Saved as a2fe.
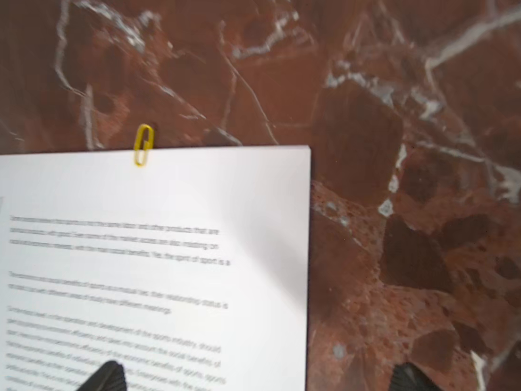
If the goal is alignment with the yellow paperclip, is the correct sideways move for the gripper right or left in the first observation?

Left.

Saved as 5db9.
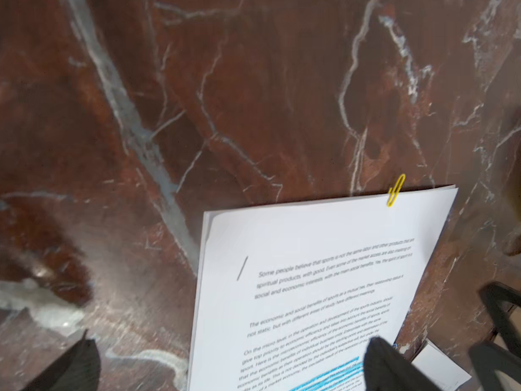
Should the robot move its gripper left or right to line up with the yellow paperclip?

Right.

